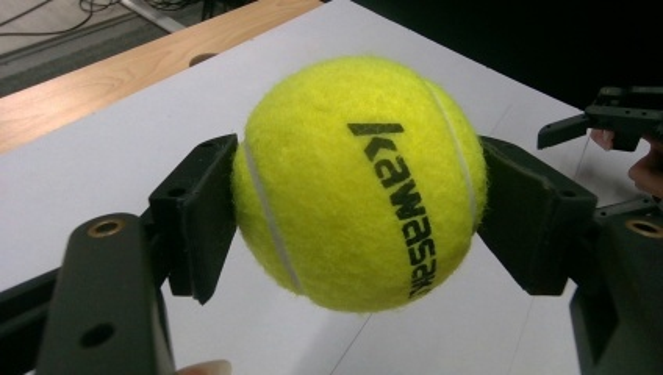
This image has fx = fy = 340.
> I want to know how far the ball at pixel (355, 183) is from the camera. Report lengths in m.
Approx. 0.059 m.
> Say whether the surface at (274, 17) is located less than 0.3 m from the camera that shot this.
No.
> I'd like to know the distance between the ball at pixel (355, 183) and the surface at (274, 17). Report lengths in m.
Approx. 0.531 m.
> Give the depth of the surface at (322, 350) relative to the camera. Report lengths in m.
Approx. 0.211 m.
